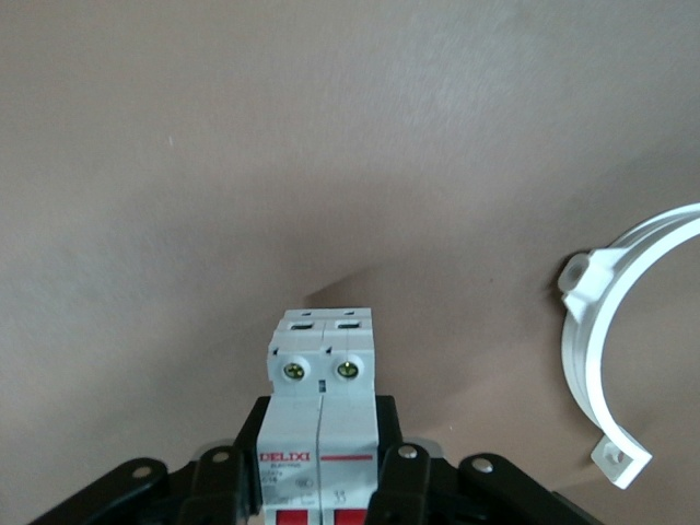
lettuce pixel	no lettuce visible
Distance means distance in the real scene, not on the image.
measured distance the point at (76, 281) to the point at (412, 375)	16.0 cm
